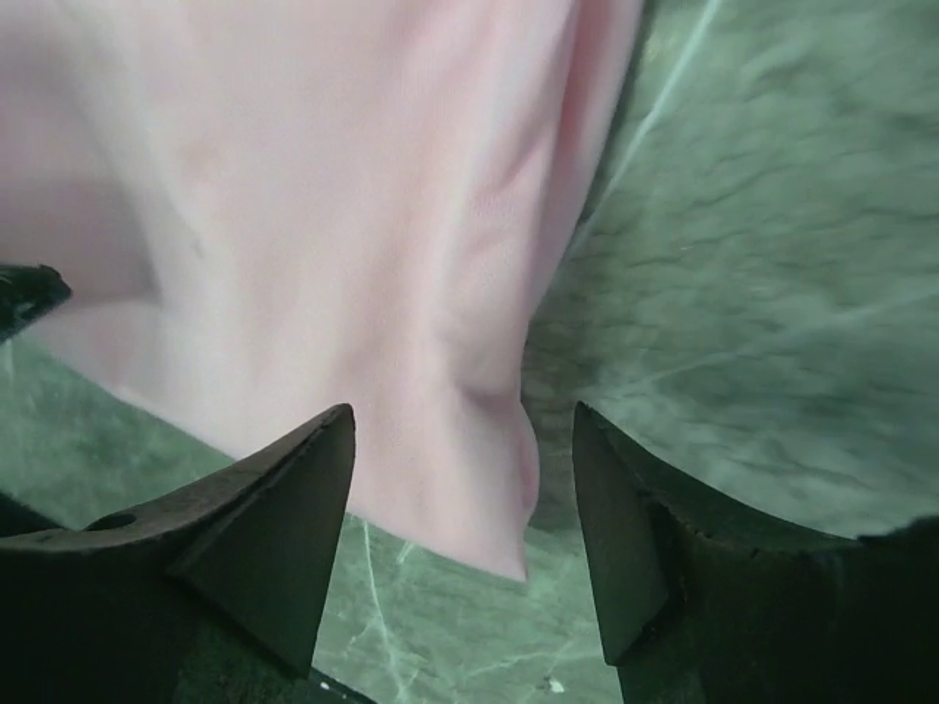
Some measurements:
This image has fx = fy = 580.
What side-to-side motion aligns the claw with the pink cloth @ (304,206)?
Roughly 5.0 cm to the left for the pink cloth.
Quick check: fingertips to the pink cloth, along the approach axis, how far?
I'd say 6.7 cm.
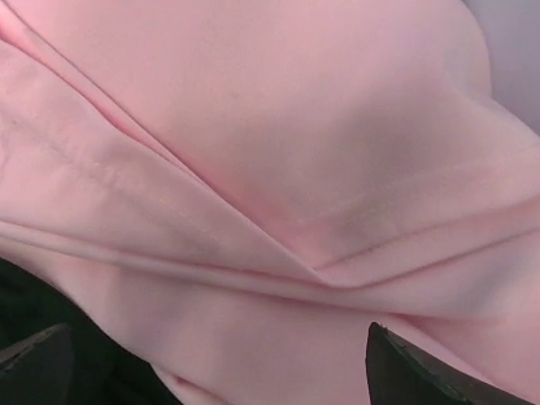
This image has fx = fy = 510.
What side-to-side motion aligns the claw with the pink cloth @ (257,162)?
Roughly 1.2 cm to the right for the pink cloth.
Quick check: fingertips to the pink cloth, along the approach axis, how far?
I'd say 5.5 cm.
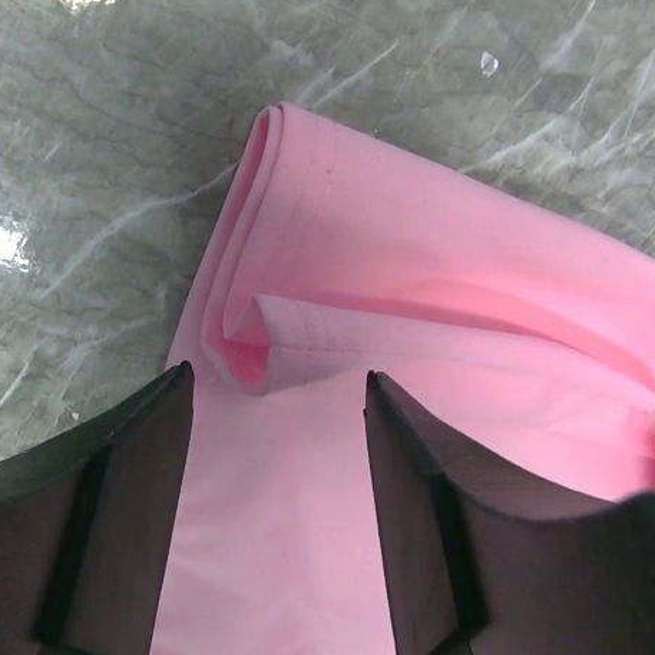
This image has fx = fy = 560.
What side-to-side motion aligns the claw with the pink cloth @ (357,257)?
Roughly 2.3 cm to the right for the pink cloth.
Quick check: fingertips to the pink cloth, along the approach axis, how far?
I'd say 4.3 cm.
